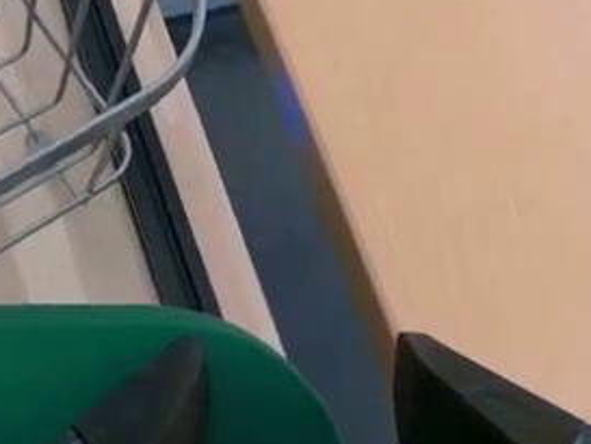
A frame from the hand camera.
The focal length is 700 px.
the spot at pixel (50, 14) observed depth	0.332 m
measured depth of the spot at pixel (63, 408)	0.104 m
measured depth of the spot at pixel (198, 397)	0.093 m
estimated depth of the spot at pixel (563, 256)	0.383 m
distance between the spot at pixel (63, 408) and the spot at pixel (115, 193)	0.215 m
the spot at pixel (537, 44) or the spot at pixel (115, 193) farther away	the spot at pixel (537, 44)
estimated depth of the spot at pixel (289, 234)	0.337 m
